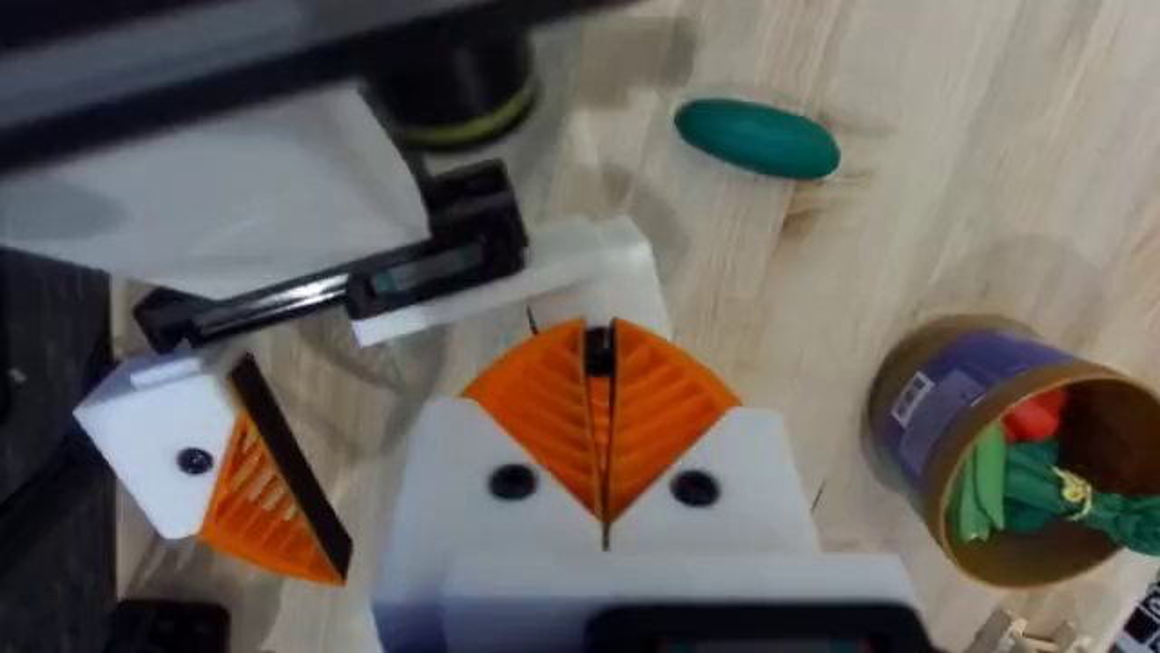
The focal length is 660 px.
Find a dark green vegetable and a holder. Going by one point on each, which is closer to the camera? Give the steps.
Dark green vegetable: pixel (756, 135), depth ≈ 33.4 cm
Holder: pixel (589, 263), depth ≈ 18.3 cm
Comparison: 18.3 < 33.4
Answer: holder
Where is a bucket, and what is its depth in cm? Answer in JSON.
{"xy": [925, 416], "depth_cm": 37.3}
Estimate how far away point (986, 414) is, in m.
0.336
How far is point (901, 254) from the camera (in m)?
0.402
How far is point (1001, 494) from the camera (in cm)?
36.0
